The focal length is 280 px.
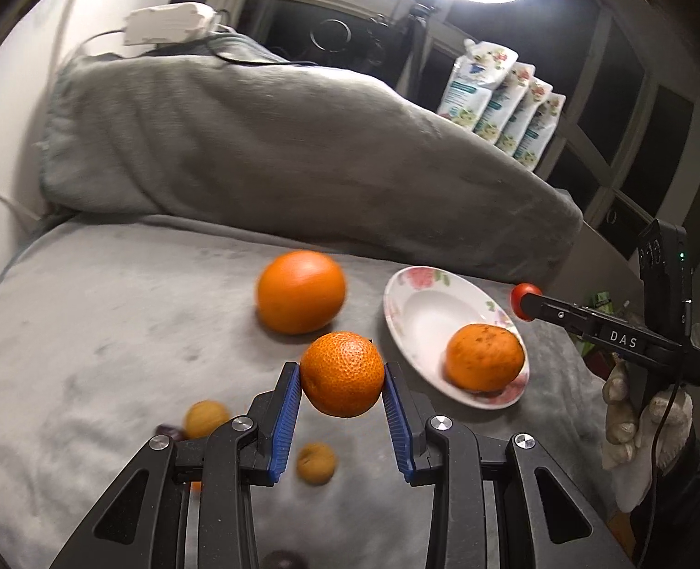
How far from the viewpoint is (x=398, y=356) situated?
0.815 feet

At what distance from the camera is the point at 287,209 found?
0.978ft

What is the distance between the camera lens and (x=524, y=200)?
355mm

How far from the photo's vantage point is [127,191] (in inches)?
9.25

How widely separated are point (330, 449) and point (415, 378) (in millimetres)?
102

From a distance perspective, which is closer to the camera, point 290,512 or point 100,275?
point 290,512

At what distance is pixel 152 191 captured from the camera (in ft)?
0.82

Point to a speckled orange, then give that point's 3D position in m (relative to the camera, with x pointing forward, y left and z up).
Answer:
(484, 358), at (0.199, -0.106, -0.057)

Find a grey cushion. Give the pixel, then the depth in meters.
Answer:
[278, 148], 0.247 meters

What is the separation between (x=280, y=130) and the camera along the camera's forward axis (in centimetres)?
23.6

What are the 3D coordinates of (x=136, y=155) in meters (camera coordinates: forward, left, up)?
(0.217, 0.229, 0.144)

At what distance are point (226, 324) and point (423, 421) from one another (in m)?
0.18

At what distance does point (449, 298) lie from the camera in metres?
0.32

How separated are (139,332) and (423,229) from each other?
1.096ft

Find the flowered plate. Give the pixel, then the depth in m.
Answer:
(421, 309), 0.298 m

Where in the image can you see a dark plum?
(285,566)

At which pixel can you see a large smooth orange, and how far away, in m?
[301, 291], 0.199 m

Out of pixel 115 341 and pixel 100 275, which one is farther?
pixel 100 275

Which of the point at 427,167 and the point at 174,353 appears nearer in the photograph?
the point at 174,353

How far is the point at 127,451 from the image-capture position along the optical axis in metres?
0.11

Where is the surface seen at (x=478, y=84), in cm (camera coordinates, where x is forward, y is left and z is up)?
(38.7, -23.9, 37.2)

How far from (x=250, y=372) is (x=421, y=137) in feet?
0.91
